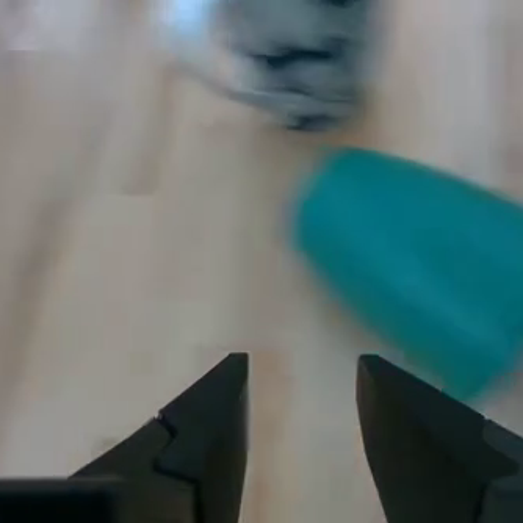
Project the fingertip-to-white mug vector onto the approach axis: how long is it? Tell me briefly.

About 12.6 centimeters, forward only.

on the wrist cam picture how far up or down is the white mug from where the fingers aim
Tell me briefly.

Moving 7.8 centimeters up aligns it.

